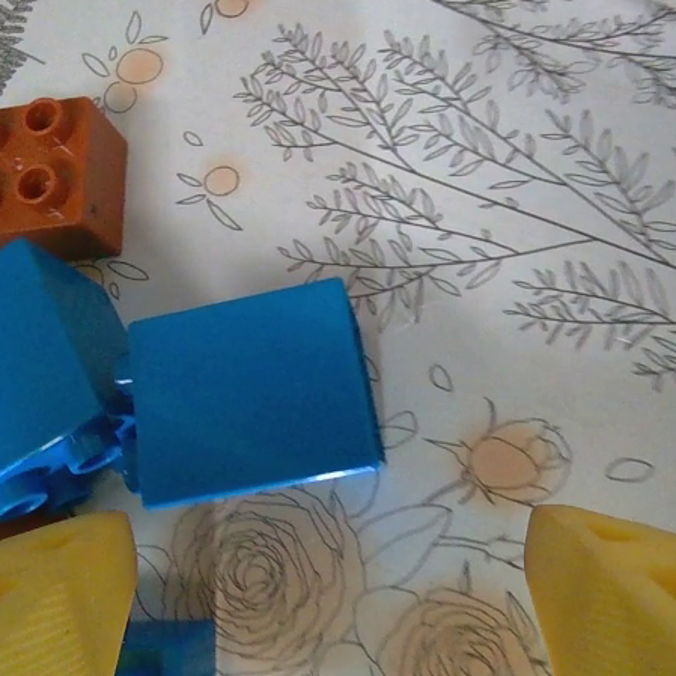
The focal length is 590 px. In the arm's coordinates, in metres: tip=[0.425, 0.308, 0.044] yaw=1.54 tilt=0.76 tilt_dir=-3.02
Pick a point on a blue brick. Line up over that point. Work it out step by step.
Blue brick: at (252, 390)
Going straight down, the gripper lands at: (348, 531)
Gap right in the image ≈ -0.011 m
Gap up in the image ≈ 0.023 m
Image right, in the arm's axes = (cos(yaw), sin(yaw)) = (cos(1.54), sin(1.54)) = (0.031, 1.000)
Image up, in the arm's axes = (-sin(yaw), cos(yaw)) = (-1.000, 0.031)
Move = gap right × image right + gap up × image up = -0.011 × (0.031, 1.000) + 0.023 × (-1.000, 0.031) = (-0.023, -0.010) m
Target = tip + move = (0.425, 0.308) + (-0.023, -0.010) = (0.402, 0.298) m
Length of the move = √((-0.023)² + (-0.010)²) = 0.025 m
Lined up before moving (within 0.02 m)? 0.025 ≥ 0.02, so no
